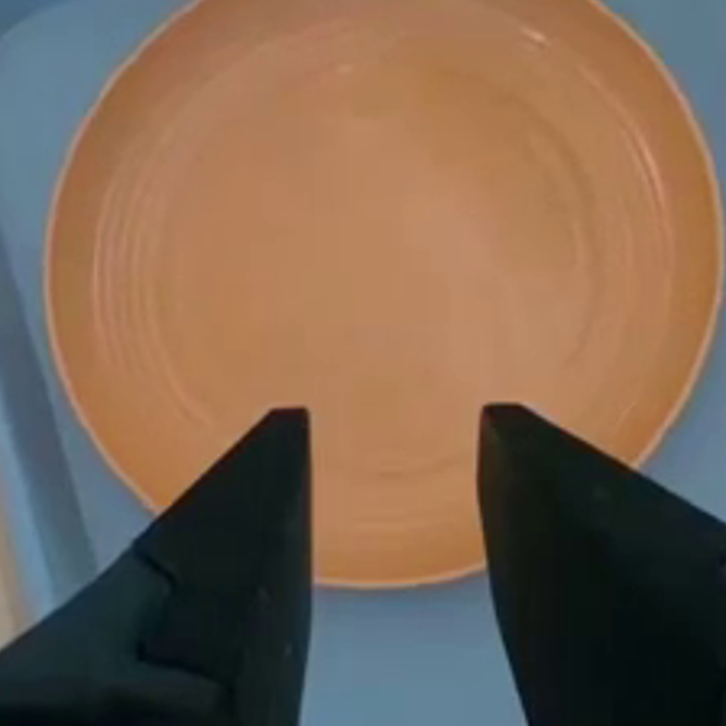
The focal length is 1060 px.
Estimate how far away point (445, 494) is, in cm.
37.5
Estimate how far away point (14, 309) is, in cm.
43.5
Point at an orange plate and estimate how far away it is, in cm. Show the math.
Pixel: (390, 234)
Edges: (97, 445), (663, 67)
Span in the image = √((663 − 97)² + (445 − 67)²) = 681 px
Actual span ≈ 24.9 cm
Depth = focal length × actual span ÷ span in the image = 1060 × 24.9 ÷ 681 = 38.8 cm
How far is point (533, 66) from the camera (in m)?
0.411
